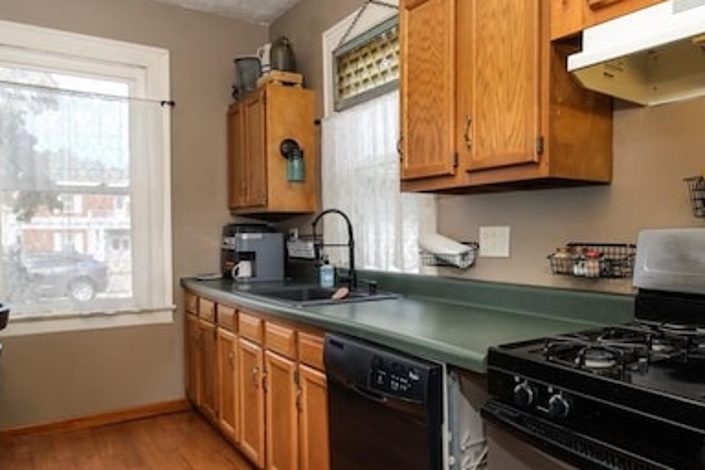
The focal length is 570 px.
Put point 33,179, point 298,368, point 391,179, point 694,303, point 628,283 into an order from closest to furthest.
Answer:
point 694,303 → point 628,283 → point 298,368 → point 391,179 → point 33,179

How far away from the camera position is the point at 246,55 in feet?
13.9

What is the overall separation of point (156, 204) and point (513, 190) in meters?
2.63

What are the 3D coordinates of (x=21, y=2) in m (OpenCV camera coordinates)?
(-1.89, -1.34, 3.63)

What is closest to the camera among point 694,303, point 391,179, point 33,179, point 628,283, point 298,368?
point 694,303

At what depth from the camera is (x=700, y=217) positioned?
145cm

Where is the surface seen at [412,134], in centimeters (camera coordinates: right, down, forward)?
(23, -37, 213)

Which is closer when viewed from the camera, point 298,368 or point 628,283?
point 628,283

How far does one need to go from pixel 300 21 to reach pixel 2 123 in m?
1.83

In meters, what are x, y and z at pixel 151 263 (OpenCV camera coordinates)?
(-1.28, 0.19, 3.89)

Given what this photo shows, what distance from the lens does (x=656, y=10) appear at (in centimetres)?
123

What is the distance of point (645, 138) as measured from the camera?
5.28 ft

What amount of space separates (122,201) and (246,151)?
2.75 ft

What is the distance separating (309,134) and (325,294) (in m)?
1.11

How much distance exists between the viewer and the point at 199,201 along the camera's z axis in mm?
4083

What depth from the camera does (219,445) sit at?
10.8 ft

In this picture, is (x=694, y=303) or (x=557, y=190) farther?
(x=557, y=190)

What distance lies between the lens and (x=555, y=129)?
1.59 metres

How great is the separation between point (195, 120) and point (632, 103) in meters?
3.11

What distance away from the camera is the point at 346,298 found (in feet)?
8.66

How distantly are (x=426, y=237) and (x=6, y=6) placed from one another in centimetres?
289

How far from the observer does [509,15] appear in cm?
169

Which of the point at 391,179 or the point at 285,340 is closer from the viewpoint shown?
the point at 285,340
